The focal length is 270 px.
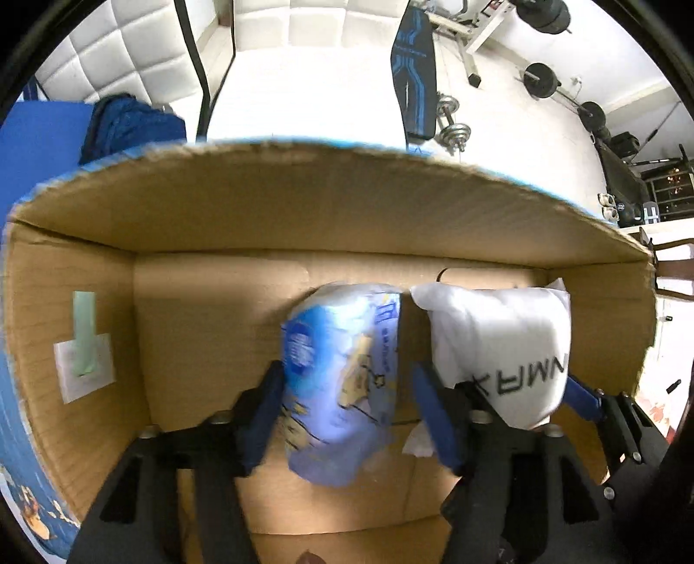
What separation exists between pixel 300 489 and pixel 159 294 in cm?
17.0

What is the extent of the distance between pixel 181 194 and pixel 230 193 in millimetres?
16

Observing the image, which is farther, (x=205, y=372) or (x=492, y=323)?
(x=205, y=372)

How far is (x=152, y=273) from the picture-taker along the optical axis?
135mm

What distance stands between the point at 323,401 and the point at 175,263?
0.12m

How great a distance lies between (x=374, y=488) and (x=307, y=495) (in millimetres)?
53

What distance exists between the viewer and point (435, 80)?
0.78m

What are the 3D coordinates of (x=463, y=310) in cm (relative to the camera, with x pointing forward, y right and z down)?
(11.9, 5.5, 0.8)

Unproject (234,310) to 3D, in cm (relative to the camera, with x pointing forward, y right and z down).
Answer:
(14.7, -6.7, 0.9)

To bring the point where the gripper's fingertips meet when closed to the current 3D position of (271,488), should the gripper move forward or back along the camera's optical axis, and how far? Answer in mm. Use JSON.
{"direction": "forward", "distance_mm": 25}

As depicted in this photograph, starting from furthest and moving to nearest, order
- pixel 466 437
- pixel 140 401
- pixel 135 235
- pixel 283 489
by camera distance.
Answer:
pixel 283 489, pixel 140 401, pixel 135 235, pixel 466 437

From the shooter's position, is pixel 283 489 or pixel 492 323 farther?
pixel 283 489

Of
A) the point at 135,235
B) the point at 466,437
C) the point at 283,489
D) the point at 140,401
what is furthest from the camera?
the point at 283,489

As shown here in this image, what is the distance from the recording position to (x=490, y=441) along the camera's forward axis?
66mm

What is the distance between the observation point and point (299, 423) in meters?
0.10

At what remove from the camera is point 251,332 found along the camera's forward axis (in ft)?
0.49

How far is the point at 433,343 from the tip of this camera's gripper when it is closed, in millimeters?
47

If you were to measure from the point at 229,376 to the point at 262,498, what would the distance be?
10.9 cm

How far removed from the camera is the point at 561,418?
0.15m

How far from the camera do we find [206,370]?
145mm

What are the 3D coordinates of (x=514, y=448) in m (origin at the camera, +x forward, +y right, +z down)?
(0.063, 0.054, 0.050)

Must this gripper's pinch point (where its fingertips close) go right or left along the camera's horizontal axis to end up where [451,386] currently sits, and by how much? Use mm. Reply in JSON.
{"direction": "right", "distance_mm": 53}

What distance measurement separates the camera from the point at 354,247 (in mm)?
141

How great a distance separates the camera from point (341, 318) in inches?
4.01

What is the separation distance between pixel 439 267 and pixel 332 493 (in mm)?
186

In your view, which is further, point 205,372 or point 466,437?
point 205,372

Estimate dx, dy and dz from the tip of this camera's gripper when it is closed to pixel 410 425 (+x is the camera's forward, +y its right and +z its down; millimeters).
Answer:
(42, 44, 60)
